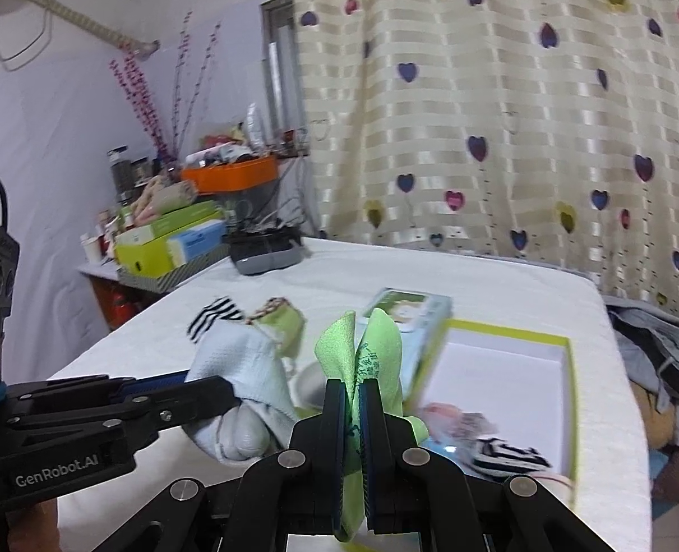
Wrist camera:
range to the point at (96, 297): 1.099 metres.
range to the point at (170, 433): 0.306 metres.
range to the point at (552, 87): 0.559 metres.
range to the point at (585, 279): 0.504 metres.
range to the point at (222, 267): 0.722 metres.
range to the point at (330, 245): 0.749 metres.
